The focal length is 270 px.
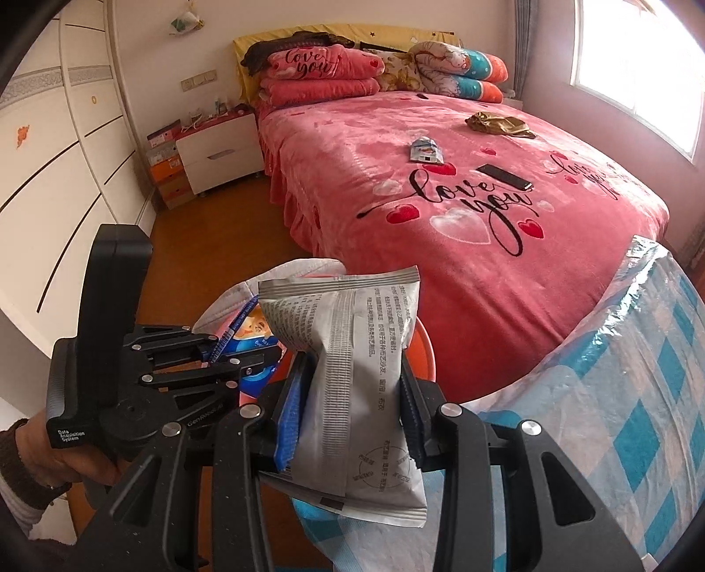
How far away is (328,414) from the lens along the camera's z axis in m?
0.10

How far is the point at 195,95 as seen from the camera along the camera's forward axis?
124.3 centimetres

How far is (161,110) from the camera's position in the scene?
3.843 feet

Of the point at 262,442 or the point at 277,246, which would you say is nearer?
the point at 262,442

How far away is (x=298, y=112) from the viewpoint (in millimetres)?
1074

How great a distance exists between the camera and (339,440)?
94 millimetres

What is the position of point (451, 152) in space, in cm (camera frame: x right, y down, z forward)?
(26.7, -38.6, 64.6)

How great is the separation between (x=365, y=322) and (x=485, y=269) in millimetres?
266

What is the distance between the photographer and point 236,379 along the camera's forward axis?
153mm

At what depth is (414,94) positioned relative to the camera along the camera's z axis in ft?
4.37

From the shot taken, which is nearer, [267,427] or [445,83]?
[267,427]

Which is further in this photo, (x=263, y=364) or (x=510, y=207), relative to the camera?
(x=510, y=207)

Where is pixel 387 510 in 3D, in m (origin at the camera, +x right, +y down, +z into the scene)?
(0.014, 0.091, 0.085)

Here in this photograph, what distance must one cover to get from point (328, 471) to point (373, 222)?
398 mm

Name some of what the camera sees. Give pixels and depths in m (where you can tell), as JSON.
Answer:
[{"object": "blue wrapper", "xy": [251, 335], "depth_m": 0.188}, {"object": "silver printed packet", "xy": [353, 352], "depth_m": 0.108}, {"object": "orange bin", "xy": [425, 352], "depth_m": 0.242}, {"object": "worktop", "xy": [639, 396]}]

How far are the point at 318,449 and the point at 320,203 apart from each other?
22.36 inches

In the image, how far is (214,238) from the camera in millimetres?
1214

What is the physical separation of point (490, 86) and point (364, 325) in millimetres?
2206
